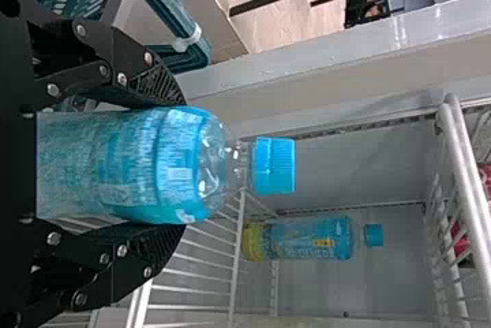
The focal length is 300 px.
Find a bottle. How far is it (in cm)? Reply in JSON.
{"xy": [150, 166], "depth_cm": 13.9}
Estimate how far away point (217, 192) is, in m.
0.158
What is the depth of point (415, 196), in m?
0.498
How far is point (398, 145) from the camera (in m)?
0.346
